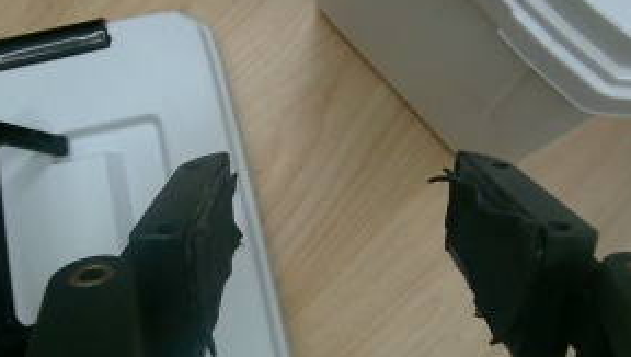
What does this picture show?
A black gripper with worn, ragged pads is open above a light wood-grain surface, with a pale plastic lid or container on the left and a whitish box at the upper right.
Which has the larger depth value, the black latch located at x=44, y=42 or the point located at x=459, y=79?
the black latch
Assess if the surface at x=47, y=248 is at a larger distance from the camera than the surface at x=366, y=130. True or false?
false
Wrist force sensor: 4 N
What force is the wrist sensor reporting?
4 N
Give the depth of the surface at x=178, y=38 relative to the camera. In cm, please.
27.0 centimeters
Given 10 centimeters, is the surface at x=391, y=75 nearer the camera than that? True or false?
false
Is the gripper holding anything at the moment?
No, its jaws are open with nothing between them.
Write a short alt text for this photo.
Open black gripper above a wooden surface
